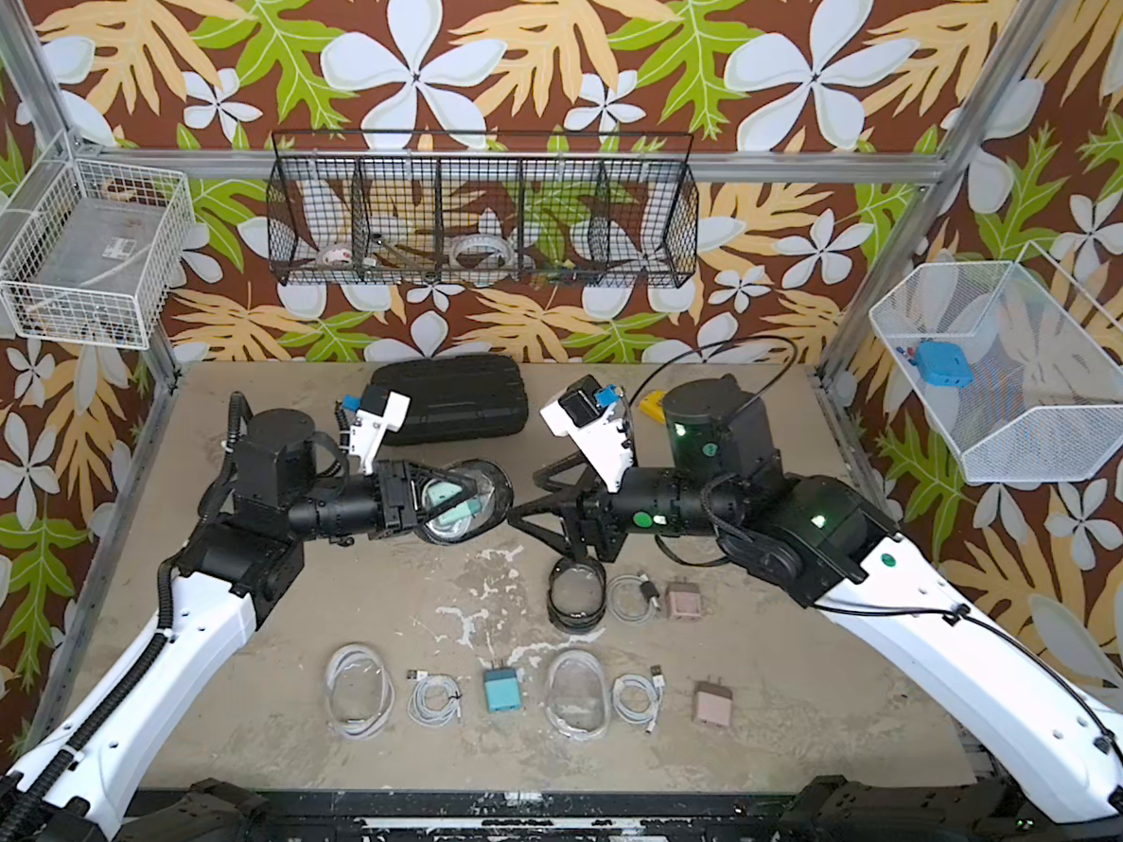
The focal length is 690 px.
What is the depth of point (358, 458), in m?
0.672
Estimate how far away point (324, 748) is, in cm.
83.6
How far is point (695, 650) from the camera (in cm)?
91.9
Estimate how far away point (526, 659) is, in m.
0.905
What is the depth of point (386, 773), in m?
0.827
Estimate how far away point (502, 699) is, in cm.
85.4
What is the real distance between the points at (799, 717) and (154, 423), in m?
1.096
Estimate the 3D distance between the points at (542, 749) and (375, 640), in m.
0.253
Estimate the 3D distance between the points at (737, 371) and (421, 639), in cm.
74.1
